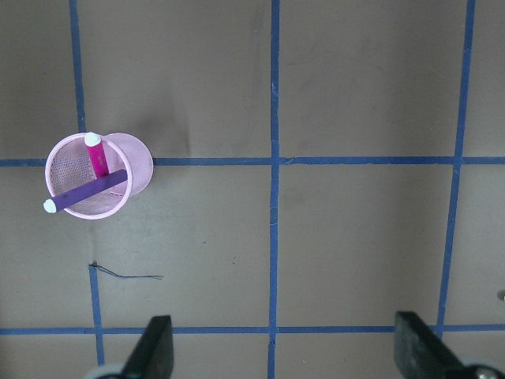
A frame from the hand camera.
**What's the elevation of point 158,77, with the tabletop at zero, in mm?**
0

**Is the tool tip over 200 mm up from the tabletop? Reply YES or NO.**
YES.

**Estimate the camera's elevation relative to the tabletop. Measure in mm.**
474

